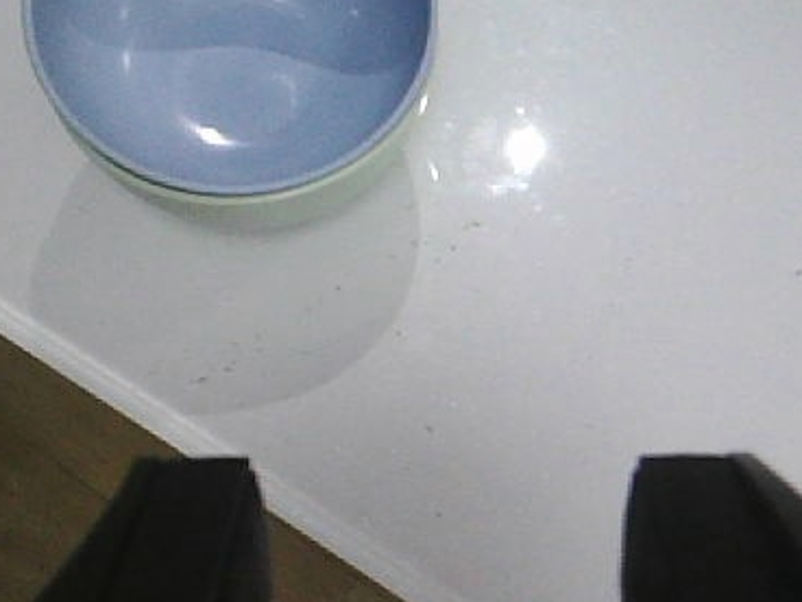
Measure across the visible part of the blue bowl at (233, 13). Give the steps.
Physical size ≈ 13.4 cm
Opposite edges: (25, 13), (432, 13)
Size in the image = 432 − 25 = 407 px
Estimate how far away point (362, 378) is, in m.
0.374
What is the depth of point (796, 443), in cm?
36.2
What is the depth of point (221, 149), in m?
0.409
